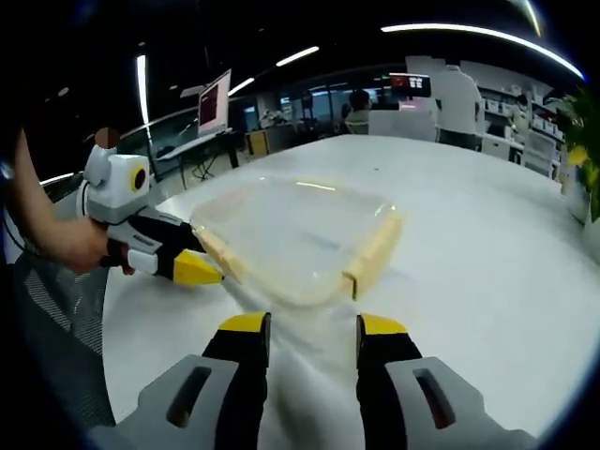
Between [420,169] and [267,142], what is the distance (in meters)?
5.031

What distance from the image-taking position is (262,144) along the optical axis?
4.793 m

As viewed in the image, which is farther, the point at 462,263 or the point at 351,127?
the point at 351,127

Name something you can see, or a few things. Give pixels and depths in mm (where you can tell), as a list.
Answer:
- container [291,234]
- monitor [214,101]: 632 mm

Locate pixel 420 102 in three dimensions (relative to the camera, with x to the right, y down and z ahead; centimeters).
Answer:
(174.2, -192.5, 222.6)

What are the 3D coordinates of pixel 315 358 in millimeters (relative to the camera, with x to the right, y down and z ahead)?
(6, 90, 116)

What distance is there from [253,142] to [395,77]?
12.333 ft

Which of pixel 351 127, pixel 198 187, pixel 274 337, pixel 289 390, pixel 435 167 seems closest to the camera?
pixel 289 390

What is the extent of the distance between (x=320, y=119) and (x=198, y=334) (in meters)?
5.269

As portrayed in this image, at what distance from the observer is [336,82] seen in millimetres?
3881

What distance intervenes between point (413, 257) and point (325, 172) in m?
0.319

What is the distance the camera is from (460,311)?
11.6 cm

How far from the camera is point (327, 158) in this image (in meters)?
0.569

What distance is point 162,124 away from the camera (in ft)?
12.666

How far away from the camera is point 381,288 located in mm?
159

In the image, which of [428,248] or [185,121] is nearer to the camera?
[428,248]

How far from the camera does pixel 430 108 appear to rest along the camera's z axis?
216.1 centimetres

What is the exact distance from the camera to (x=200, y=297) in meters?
0.176
